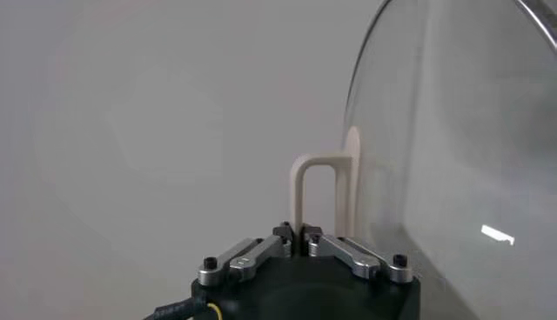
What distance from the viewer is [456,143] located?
0.390m

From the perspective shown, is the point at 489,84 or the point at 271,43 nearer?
the point at 489,84

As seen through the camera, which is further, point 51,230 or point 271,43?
point 51,230

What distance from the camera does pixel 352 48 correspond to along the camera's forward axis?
0.514 m

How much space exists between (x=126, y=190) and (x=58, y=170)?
5.64 inches

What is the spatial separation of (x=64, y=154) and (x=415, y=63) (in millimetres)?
692

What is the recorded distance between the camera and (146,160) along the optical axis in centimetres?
57.1

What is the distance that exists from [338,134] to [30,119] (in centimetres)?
60.6

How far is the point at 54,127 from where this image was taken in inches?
22.14

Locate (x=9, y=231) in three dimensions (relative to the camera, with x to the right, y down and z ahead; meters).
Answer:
(-0.585, 0.145, 0.619)

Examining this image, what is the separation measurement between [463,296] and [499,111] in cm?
23.3

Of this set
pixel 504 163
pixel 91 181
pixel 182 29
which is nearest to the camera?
pixel 504 163

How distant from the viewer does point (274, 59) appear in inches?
20.54

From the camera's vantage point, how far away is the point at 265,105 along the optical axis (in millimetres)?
541

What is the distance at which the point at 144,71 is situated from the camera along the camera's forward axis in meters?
0.532

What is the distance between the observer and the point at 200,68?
523 mm

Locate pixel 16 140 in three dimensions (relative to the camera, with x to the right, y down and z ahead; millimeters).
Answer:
(-526, -49, 570)

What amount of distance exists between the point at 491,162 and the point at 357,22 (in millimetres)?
325

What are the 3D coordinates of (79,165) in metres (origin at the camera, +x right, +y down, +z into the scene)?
(-0.403, 0.002, 0.577)

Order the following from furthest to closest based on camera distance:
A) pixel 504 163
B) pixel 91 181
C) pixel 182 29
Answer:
1. pixel 91 181
2. pixel 182 29
3. pixel 504 163

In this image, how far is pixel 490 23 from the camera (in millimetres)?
328

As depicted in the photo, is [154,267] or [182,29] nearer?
[182,29]

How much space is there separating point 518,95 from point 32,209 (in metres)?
0.842
